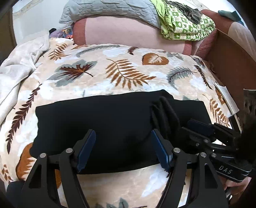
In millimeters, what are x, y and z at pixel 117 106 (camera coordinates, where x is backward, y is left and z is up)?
(-191, 11, -4)

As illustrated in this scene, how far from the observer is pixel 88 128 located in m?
0.15

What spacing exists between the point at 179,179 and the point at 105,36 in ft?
2.00

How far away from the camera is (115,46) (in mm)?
432

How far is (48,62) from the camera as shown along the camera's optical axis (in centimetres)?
29.7

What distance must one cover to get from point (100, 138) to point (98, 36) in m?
0.54

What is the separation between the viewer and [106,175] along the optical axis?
0.13 m

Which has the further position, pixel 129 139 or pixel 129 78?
pixel 129 78

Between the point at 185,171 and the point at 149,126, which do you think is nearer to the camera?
the point at 185,171

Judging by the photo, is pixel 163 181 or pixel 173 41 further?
pixel 173 41

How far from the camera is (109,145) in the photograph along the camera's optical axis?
14.8 cm

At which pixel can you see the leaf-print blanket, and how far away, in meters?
(121, 67), 0.314 meters

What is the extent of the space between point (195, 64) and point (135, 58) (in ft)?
1.35

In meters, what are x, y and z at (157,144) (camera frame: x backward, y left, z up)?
(-0.091, -0.035, -0.041)

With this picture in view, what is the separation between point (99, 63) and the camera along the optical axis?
316 millimetres

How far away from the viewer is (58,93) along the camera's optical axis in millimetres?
213

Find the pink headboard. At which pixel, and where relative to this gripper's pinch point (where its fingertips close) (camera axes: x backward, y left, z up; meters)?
(125, 32), offset (-0.311, -0.012, 0.438)

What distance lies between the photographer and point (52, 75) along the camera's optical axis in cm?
24.4

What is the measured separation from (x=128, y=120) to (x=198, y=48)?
2.520ft
